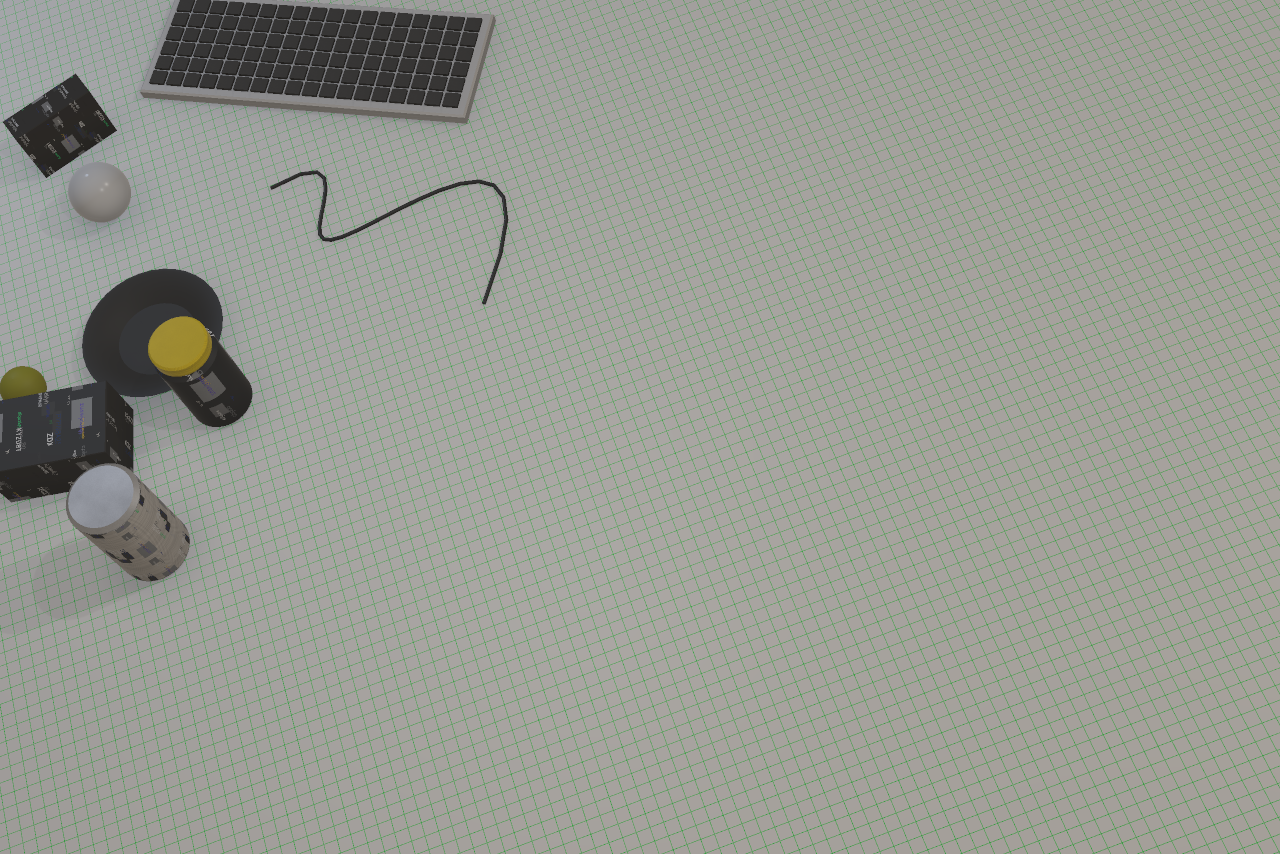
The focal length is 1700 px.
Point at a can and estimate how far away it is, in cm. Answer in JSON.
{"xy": [127, 522], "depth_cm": 144.5}
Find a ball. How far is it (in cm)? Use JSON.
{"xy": [99, 192], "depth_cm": 168.2}
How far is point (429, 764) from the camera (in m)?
1.436
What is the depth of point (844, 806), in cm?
137.2
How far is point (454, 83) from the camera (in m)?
1.724
